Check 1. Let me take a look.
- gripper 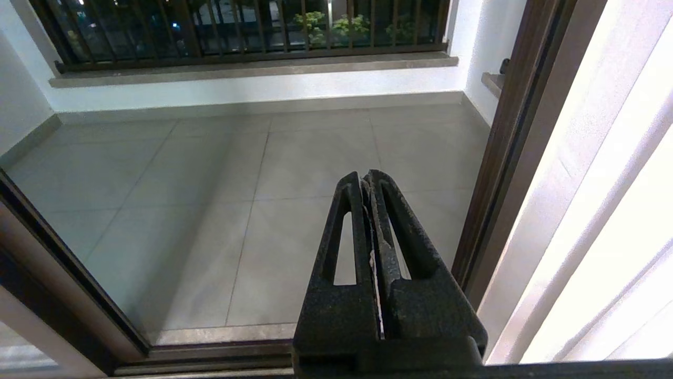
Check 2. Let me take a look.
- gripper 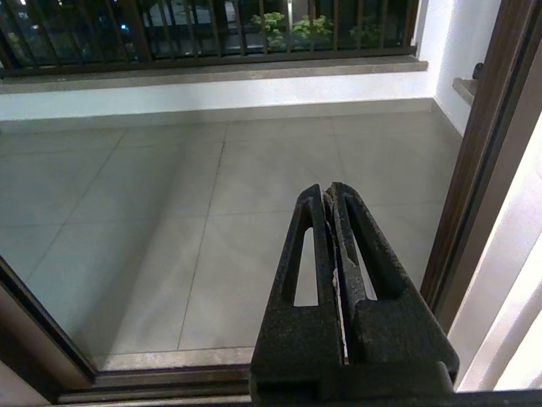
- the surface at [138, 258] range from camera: 4.5 feet
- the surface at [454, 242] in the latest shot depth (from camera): 1.7 feet
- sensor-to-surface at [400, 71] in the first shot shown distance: 6.7 feet
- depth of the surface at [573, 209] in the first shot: 1.2 feet
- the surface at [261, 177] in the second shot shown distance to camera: 5.4 feet
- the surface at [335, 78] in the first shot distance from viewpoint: 6.8 feet
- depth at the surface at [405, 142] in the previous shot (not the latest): 5.7 feet
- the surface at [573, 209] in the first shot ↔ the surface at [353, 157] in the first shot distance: 4.4 feet
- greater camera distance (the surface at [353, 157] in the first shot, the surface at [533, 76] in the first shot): The surface at [353, 157] in the first shot
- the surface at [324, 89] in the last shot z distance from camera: 6.8 feet
